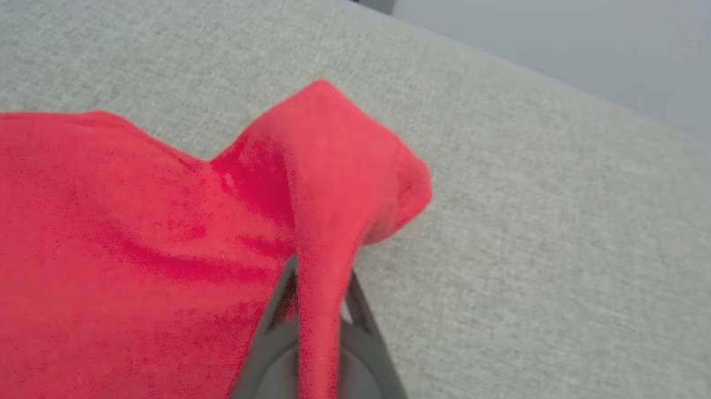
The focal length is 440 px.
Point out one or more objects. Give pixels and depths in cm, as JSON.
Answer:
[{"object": "red cloth", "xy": [21, 282], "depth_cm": 10.8}]

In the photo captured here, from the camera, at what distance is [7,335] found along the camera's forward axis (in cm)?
9.9

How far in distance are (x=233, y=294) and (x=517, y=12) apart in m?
0.47

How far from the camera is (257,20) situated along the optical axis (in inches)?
8.14

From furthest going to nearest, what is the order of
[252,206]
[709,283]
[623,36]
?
[623,36] > [709,283] > [252,206]

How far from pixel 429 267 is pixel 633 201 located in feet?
0.35

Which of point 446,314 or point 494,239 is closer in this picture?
point 446,314

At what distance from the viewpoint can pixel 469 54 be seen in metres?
0.24

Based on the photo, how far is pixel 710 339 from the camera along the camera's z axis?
162 mm

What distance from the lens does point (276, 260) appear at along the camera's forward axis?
12.5 centimetres

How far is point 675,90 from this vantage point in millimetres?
486

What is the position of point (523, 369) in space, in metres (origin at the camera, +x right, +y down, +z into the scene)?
(0.053, 0.054, 0.137)

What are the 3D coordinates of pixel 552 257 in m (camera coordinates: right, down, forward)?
(0.073, 0.022, 0.164)

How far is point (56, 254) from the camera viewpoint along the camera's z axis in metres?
0.12

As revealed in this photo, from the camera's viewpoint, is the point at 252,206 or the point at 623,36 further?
the point at 623,36

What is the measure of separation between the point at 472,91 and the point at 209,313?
0.16 metres

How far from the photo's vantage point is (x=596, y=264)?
168 mm

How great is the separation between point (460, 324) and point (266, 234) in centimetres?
6.9
